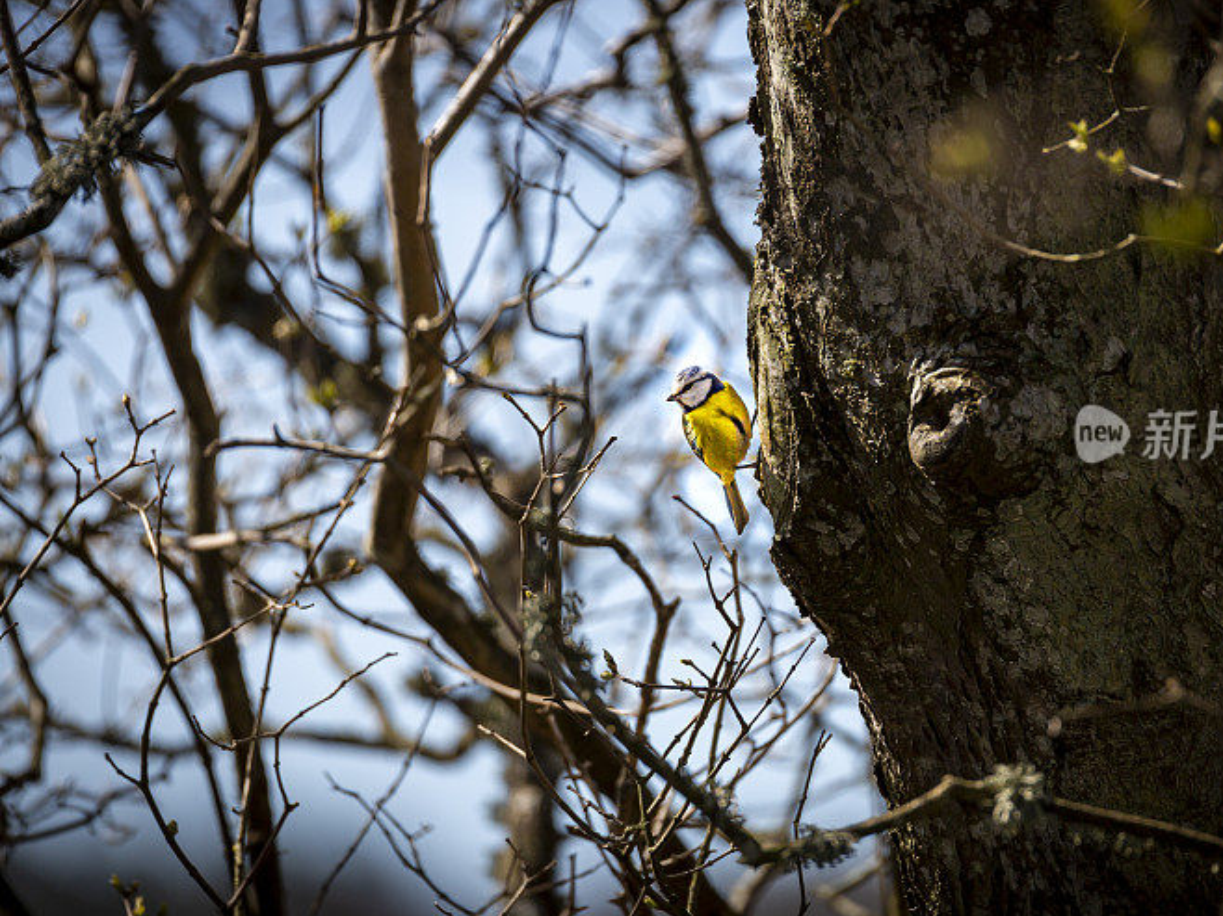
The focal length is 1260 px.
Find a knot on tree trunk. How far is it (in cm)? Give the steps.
Pixel: (967, 433)
Edge pixels: (917, 366), (1015, 495)
Size in the image = √((1015 − 917)² + (495 − 366)²) = 162 px
Physical size ≈ 10.5 cm
Distance from the camera = focal length × physical size ÷ size in the image = 1260 × 10.5 ÷ 162 = 81.7 cm
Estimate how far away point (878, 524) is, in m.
0.878
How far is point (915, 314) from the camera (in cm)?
85.6
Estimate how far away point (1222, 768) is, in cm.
83.8
